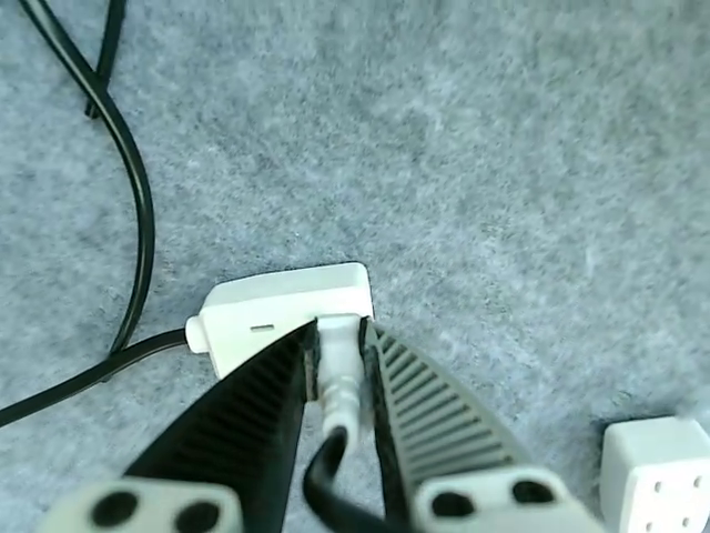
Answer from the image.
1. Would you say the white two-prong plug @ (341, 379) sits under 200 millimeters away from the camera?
Yes.
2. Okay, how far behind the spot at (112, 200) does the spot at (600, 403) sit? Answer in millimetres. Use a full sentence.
Along the optical axis, the spot at (600, 403) lies beyond the spot at (112, 200) by 32 millimeters.
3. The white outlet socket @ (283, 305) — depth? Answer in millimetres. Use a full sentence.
The camera sees the white outlet socket @ (283, 305) at a depth of 144 millimeters.
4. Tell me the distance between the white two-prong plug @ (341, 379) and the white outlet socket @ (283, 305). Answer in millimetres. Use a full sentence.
The actual distance between the white two-prong plug @ (341, 379) and the white outlet socket @ (283, 305) is close to 34 millimeters.
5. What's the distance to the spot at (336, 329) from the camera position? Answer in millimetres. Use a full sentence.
The z-distance from the camera to the spot at (336, 329) is 130 millimeters.
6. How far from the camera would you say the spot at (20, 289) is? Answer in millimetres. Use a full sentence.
From the viewpoint of this photo, the spot at (20, 289) is 159 millimeters away.
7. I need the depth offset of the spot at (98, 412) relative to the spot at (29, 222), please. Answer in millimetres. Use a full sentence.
The spot at (98, 412) is more remote from the camera than the spot at (29, 222) by 30 millimeters.
